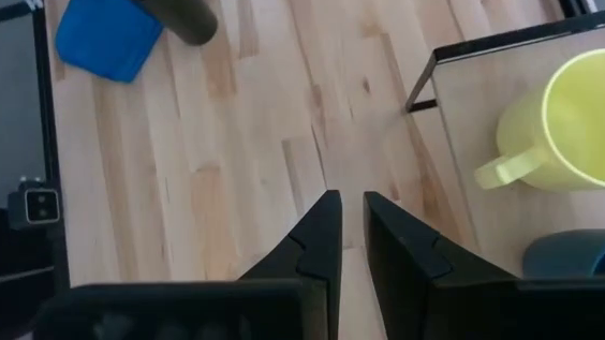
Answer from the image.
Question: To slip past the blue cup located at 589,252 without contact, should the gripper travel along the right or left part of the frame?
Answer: Left

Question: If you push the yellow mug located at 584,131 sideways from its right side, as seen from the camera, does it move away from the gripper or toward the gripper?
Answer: Toward the gripper

